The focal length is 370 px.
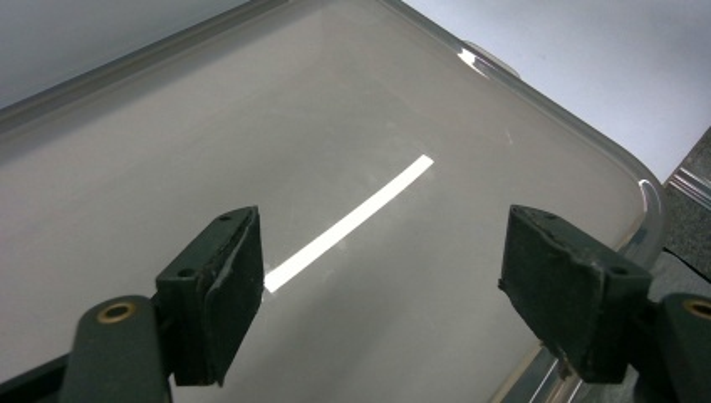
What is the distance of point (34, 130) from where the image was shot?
159 mm

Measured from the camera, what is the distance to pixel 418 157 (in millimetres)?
173

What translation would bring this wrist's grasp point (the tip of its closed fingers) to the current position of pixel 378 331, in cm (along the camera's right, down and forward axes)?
(-0.1, 4.0, 1.8)

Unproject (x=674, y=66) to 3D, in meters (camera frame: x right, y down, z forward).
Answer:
(0.202, -0.086, 0.229)

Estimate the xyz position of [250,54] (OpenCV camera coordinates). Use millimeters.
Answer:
(-56, -79, 195)

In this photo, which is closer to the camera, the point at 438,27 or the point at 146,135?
the point at 146,135

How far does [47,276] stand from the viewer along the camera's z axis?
0.426ft

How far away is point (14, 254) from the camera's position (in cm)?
13.2

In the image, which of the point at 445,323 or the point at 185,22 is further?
the point at 185,22

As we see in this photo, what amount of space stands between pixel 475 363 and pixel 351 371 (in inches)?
1.76

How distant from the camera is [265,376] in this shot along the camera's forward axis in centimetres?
12.1

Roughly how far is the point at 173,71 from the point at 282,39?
60mm

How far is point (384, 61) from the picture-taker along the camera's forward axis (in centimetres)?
20.3

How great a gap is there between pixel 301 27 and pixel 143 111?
3.87 inches

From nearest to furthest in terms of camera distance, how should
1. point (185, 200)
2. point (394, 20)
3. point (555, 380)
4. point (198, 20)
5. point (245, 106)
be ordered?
point (555, 380)
point (185, 200)
point (245, 106)
point (198, 20)
point (394, 20)

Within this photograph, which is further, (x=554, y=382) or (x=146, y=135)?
(x=146, y=135)

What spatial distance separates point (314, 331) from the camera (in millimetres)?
130

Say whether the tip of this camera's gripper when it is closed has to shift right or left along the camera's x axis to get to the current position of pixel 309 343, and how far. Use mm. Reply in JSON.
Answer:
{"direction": "left", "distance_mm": 26}

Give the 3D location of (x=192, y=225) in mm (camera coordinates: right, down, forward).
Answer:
(-65, 10, 144)

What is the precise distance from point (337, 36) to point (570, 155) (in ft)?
0.464

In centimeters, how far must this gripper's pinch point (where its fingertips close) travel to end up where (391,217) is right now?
4.2

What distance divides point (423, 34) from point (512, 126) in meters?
0.080

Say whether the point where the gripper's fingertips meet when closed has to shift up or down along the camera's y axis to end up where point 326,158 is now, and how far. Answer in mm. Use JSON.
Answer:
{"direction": "up", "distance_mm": 27}

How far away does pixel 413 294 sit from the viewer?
14.0cm

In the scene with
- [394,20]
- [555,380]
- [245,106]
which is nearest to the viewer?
[555,380]

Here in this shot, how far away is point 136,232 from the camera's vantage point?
141 mm

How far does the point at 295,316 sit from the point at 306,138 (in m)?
0.082
